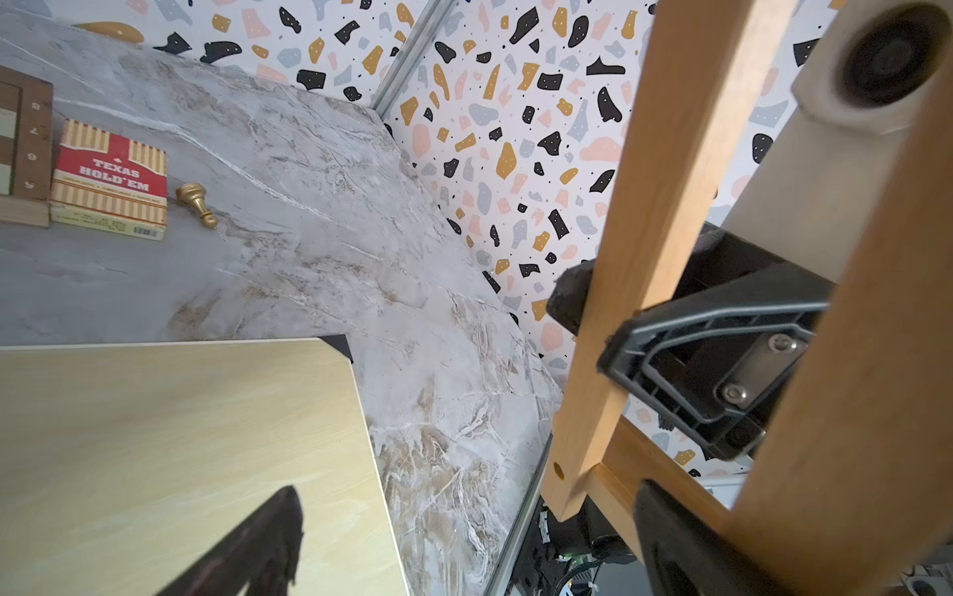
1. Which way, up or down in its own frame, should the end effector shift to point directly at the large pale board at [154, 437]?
Shift down.
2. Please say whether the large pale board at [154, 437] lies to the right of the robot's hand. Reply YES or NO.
NO.
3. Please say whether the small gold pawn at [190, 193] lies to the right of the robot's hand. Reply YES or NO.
NO.
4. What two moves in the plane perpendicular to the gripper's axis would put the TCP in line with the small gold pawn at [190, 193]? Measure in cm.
You'd move 27.6 centimetres to the left and 3.6 centimetres up.
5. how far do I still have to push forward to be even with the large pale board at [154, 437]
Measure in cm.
Something like 11.4 centimetres.
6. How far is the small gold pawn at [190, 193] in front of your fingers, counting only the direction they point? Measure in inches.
11.0 inches or so.
